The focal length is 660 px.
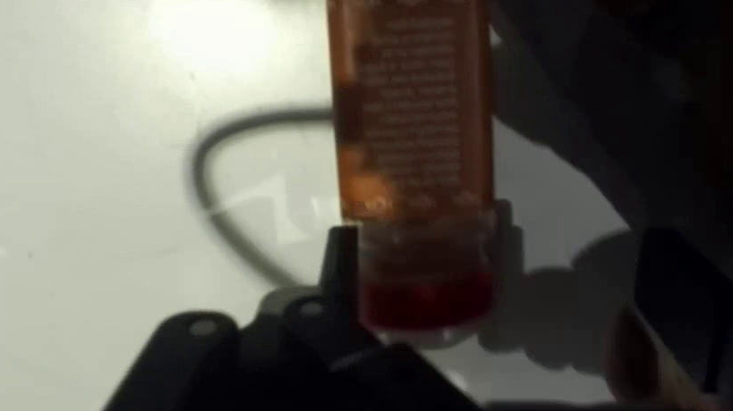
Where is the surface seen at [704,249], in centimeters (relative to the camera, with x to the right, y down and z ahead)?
(11.7, 1.5, 22.6)

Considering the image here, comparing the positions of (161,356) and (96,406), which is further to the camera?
(96,406)

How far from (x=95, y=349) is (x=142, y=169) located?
0.223 ft

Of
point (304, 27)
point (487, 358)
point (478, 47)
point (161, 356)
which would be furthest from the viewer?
point (487, 358)

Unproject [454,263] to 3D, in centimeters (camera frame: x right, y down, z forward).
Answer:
(2.5, 1.6, 18.5)

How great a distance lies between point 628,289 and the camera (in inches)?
9.09

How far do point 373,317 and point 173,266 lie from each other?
80 mm

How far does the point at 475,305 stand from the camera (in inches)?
7.51

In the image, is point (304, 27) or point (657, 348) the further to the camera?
point (304, 27)

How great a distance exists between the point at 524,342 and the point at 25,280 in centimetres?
17.5

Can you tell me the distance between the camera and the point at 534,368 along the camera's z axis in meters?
0.24

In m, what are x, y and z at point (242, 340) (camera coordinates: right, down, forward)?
(-0.022, 0.024, 0.118)

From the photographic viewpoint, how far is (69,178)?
22.3 centimetres

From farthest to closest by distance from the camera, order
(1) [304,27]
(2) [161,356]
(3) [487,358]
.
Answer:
1. (3) [487,358]
2. (1) [304,27]
3. (2) [161,356]

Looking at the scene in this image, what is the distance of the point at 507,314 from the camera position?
23.3 cm

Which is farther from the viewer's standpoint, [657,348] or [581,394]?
[581,394]

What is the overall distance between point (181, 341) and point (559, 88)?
153mm

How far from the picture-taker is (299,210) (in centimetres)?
22.5

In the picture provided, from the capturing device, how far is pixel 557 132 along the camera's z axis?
21.8 centimetres

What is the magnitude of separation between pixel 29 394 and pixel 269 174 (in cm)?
11.9

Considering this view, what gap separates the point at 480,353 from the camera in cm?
23.7

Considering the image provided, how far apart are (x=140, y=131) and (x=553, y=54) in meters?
0.14

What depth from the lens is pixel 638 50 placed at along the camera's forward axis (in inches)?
8.28
